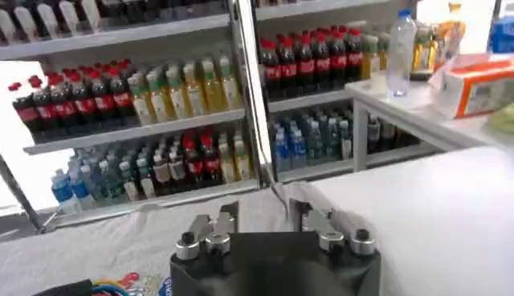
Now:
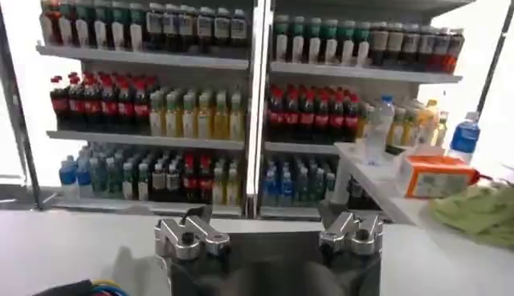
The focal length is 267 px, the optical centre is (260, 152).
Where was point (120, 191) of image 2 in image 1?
[124, 194]
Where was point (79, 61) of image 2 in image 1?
[36, 62]
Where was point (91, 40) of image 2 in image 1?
[41, 30]
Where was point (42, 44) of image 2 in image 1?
out of view
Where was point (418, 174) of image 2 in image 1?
[471, 87]
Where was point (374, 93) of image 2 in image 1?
[372, 23]
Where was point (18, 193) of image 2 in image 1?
[19, 222]
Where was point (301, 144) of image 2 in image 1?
[307, 96]
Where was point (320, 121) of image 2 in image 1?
[322, 66]
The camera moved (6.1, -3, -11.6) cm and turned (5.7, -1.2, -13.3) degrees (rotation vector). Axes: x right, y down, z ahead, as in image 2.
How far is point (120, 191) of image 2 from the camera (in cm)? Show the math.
Same point in image 1: (124, 194)
Lens distortion: small
Corrected for the turn = (124, 194) rotated by (-5.7, 1.2, 13.3) degrees = (120, 189)
Disparity in y = 189 - 191 = -2 px, too small to triangulate
Depth ~ 128.7 cm
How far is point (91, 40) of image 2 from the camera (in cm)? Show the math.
Same point in image 1: (41, 30)
Lens distortion: small
Corrected for the turn = (41, 30) rotated by (-5.7, 1.2, 13.3) degrees = (89, 19)
Disparity in y = 19 - 40 = -21 px
Pixels from centre = 19 - 152 = -133 px
Depth = (focal length * move down - pixels from centre * move ahead) / disparity = (267 * (-3) - (-133) * (-11.6)) / (-21) = (-801 - 1542.8) / (-21) = -2343.8 / (-21) = 111.6 cm
